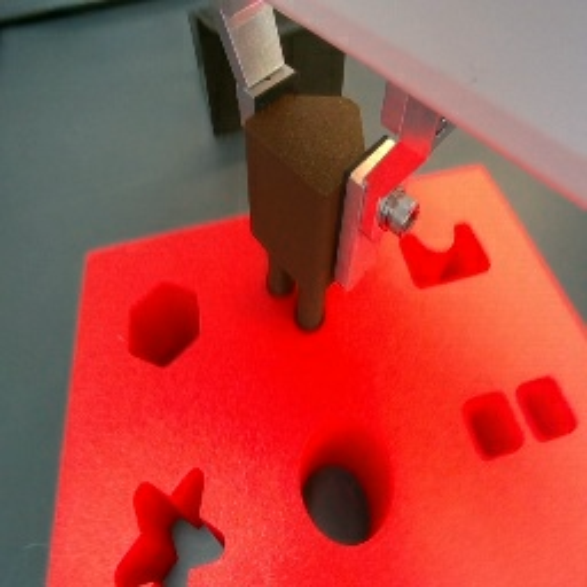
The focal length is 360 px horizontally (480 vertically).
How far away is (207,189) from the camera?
278 mm

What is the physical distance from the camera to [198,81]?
345mm

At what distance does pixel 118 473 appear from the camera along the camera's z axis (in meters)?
0.136

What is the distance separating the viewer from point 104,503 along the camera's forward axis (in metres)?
0.131

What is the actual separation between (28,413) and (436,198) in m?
0.246

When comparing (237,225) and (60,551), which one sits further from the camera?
(237,225)

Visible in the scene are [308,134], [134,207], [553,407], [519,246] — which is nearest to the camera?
[308,134]

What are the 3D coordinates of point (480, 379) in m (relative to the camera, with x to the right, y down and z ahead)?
(0.083, 0.027, 0.152)

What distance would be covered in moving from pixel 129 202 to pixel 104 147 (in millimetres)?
61

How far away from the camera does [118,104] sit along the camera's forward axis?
1.080 feet

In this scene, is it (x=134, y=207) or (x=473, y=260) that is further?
(x=134, y=207)

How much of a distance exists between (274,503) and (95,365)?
90 millimetres

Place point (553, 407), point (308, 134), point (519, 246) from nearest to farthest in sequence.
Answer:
point (308, 134) → point (553, 407) → point (519, 246)

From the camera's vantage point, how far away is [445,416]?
0.145m

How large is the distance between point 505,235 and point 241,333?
144 mm

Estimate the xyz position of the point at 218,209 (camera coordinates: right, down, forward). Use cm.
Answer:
(-5.0, -4.8, 26.7)

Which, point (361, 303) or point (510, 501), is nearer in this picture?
point (510, 501)

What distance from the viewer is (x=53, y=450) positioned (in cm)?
18.9

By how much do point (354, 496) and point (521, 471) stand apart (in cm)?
7.4

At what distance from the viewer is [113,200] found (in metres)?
0.272

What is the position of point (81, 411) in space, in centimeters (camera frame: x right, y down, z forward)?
(-8.4, 3.6, 14.6)

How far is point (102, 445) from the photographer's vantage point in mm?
140

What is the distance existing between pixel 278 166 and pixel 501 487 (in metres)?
0.120
